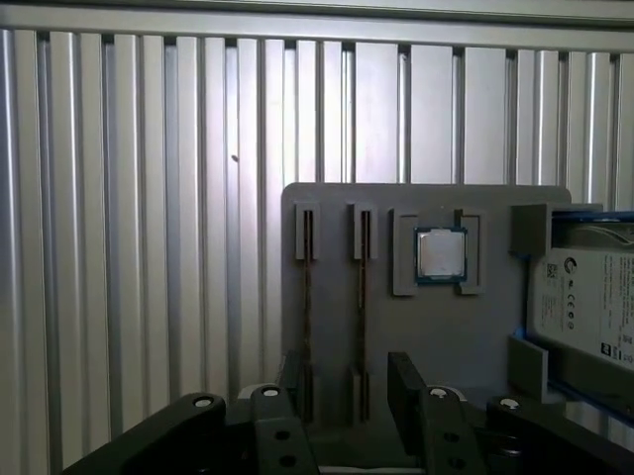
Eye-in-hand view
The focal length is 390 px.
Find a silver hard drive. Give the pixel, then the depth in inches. (x=583, y=298), 8.8 in
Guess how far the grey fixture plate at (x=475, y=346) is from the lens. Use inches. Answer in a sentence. The grey fixture plate at (x=475, y=346) sits about 10.8 in away.
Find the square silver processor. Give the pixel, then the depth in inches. (x=440, y=255), 10.2 in
